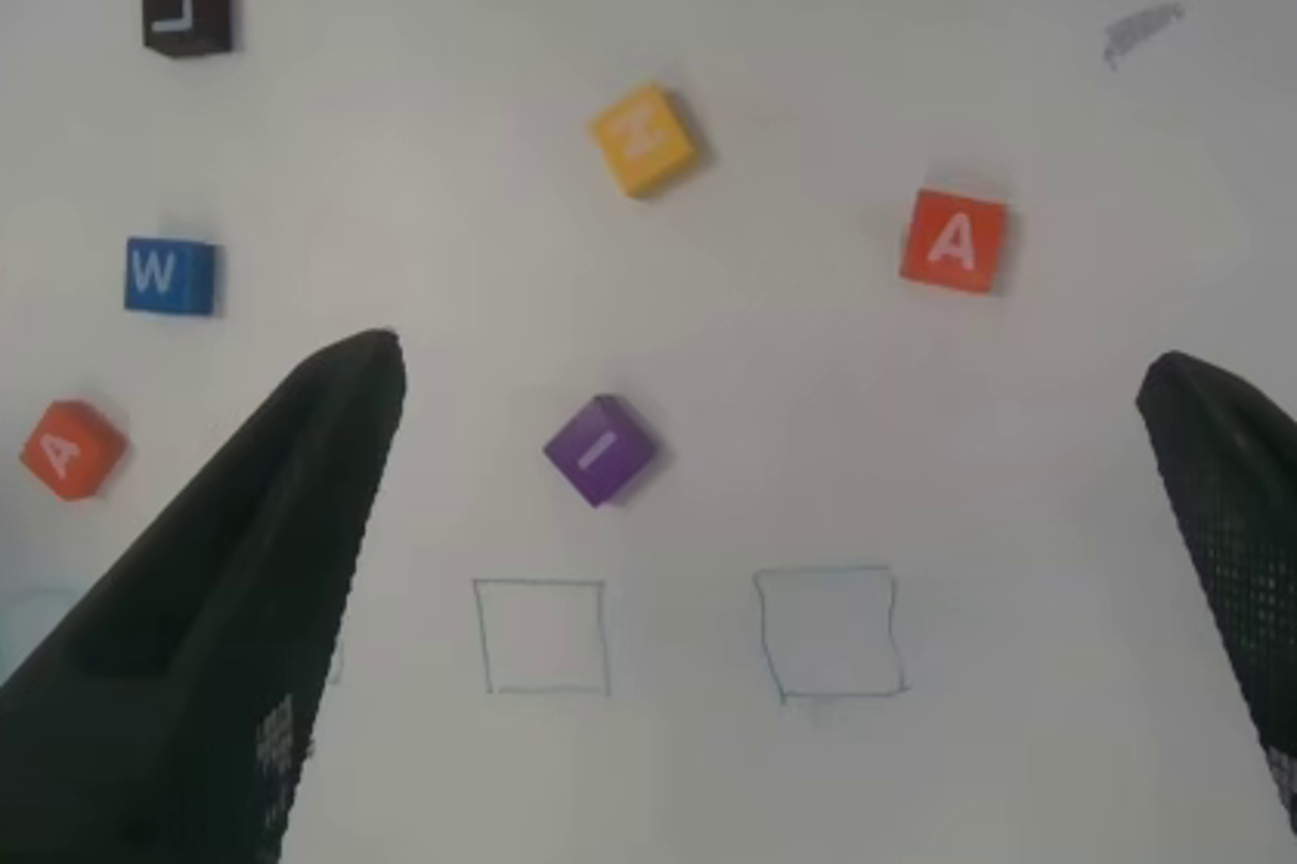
I'm curious how wide the purple block is.
Options: 6.8 centimeters | 9.9 centimeters | 3.2 centimeters | 4.6 centimeters
Answer: 3.2 centimeters
Report the depth value at the purple block.
Options: 22.8 centimeters | 36.4 centimeters
Answer: 36.4 centimeters
